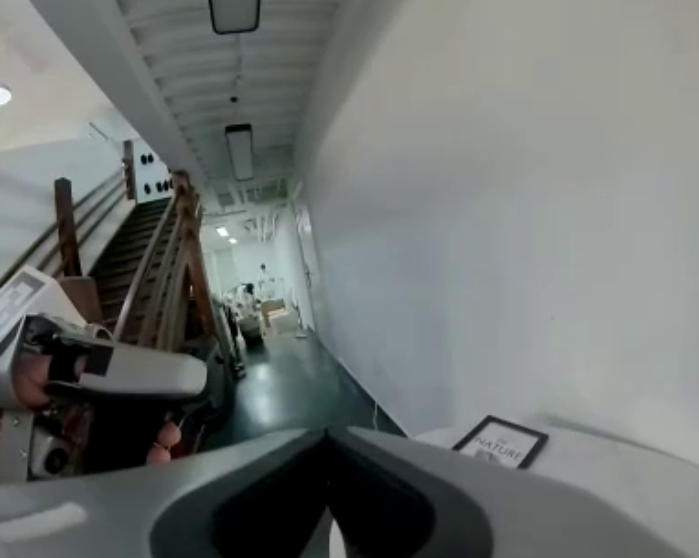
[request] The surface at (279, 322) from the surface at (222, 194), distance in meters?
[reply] 2.62
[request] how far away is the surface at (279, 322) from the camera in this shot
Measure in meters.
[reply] 5.26
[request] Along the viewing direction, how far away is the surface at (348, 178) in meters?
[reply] 1.62
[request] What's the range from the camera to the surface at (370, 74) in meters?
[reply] 1.07
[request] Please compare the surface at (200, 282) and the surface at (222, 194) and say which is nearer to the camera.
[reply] surface at (200, 282)
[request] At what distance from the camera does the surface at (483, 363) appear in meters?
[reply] 0.84
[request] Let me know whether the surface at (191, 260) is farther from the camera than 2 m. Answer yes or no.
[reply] Yes
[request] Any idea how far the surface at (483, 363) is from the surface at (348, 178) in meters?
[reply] 1.26
